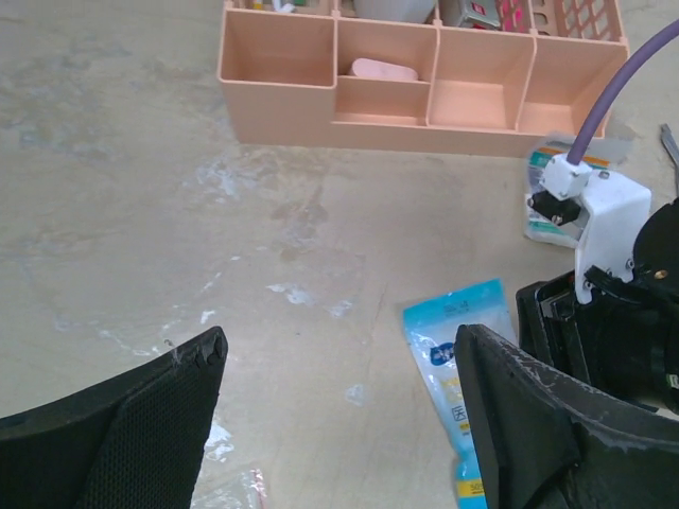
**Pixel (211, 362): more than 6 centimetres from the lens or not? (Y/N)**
Y.

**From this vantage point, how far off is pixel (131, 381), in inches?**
Around 4.0 inches.

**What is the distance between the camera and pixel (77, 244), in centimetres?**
Around 37.9 centimetres.

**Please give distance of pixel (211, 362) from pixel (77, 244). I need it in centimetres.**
Around 29.9 centimetres.

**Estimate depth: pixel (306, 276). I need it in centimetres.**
Around 38.2 centimetres.

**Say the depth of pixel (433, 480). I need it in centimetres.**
Around 34.5 centimetres.

